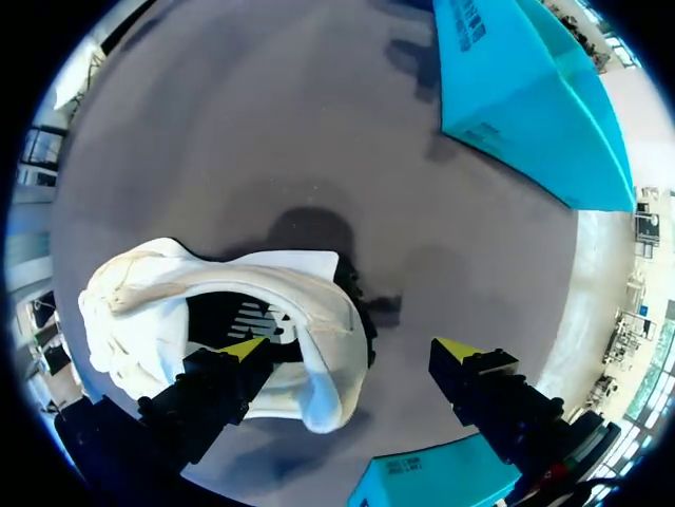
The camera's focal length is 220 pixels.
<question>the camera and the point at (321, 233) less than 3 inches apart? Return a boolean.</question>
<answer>False</answer>
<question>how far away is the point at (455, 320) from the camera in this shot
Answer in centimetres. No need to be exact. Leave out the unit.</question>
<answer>21</answer>
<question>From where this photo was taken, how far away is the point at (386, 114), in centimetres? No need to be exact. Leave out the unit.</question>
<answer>17</answer>
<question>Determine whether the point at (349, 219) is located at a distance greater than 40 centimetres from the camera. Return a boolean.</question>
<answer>False</answer>
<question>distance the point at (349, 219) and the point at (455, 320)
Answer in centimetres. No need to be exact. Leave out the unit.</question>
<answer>15</answer>
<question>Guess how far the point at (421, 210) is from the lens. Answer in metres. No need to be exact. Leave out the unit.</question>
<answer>0.19</answer>
